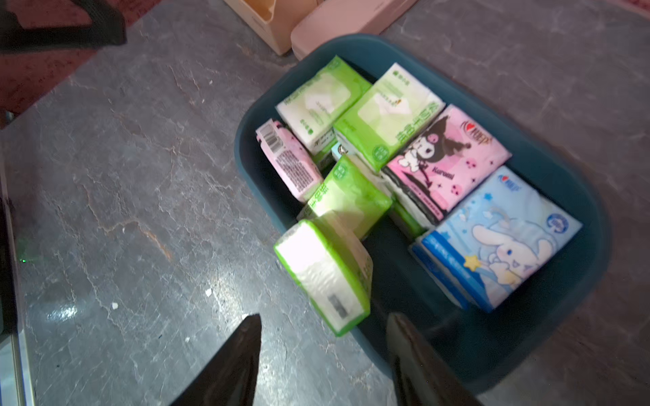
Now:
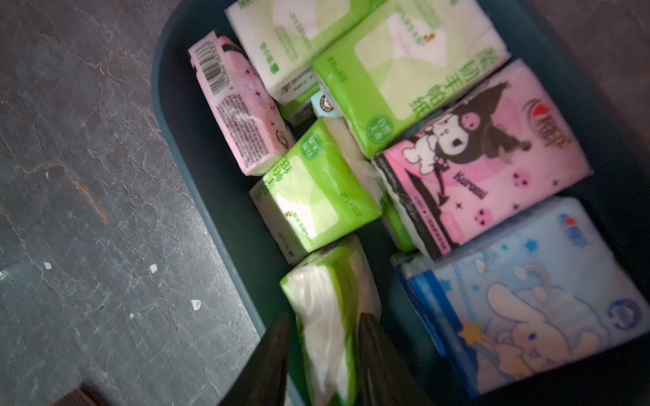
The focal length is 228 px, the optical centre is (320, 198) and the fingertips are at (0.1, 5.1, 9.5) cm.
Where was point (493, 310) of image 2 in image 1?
[479, 242]
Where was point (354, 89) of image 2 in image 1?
[361, 134]
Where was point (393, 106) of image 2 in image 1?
[386, 139]
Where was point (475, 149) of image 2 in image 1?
[440, 152]
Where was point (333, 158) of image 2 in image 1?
[356, 175]
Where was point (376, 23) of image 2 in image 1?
[367, 99]
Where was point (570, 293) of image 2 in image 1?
[522, 219]
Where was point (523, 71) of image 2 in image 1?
[454, 109]
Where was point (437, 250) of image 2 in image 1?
[434, 216]
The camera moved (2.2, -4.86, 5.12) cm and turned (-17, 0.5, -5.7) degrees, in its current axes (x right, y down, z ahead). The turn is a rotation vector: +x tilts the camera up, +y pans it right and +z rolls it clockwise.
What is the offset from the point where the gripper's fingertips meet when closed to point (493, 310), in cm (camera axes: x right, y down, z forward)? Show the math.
Match in image 1: (479, 242)
Lens distortion: small
Corrected for the turn = (479, 242) rotated by (17, -0.5, 5.7) degrees = (471, 189)
Disparity in y = 189 - 310 = -121 px
Pixels from centre = 189 - 198 = -9 px
Depth = (focal length * move down - pixels from centre * move ahead) / disparity = (228 * (-4.86) - (-9) * 5.12) / (-121) = (-1108.08 - (-46.08)) / (-121) = -1062 / (-121) = 8.8 cm
Right of the camera: about 6.7 cm
Down from the camera: about 4.0 cm
From the fingertips = (right, down, depth) - fingertips = (6.7, 4.0, 8.8) - (0.1, 5.1, 9.5) = (6.6, -1.1, -0.7) cm
Between the fingers? no
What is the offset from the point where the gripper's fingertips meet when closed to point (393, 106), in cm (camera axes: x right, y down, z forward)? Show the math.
Match in image 1: (386, 139)
Lens distortion: small
Corrected for the turn = (386, 139) rotated by (17, -0.5, 5.7) degrees = (402, 67)
Disparity in y = 67 - 106 = -39 px
Pixels from centre = 67 - 198 = -131 px
Depth = (focal length * move down - pixels from centre * move ahead) / disparity = (228 * (-4.86) - (-131) * 5.12) / (-39) = (-1108.08 - (-670.72)) / (-39) = -437.36 / (-39) = 11.2 cm
Right of the camera: about 3.6 cm
Down from the camera: about -4.3 cm
From the fingertips = (right, down, depth) - fingertips = (3.6, -4.3, 11.2) - (0.1, 5.1, 9.5) = (3.5, -9.4, 1.7) cm
Between the fingers? no
